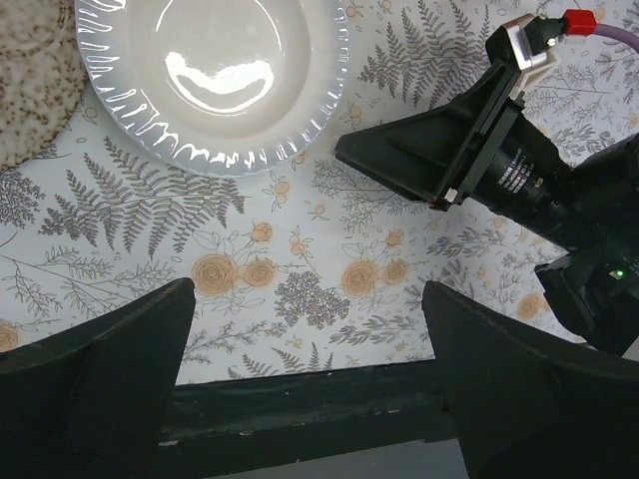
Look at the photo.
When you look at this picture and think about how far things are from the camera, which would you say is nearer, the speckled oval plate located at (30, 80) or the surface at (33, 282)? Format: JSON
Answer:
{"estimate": "speckled oval plate located at (30, 80)"}
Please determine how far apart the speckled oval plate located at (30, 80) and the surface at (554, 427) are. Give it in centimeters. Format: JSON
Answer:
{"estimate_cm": 33.3}
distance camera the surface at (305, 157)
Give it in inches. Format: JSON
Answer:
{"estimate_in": 13.6}
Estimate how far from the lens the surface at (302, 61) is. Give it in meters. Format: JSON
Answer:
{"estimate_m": 0.299}
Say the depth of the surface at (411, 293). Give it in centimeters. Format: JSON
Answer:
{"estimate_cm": 43.5}
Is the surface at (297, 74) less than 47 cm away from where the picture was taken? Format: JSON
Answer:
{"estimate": true}
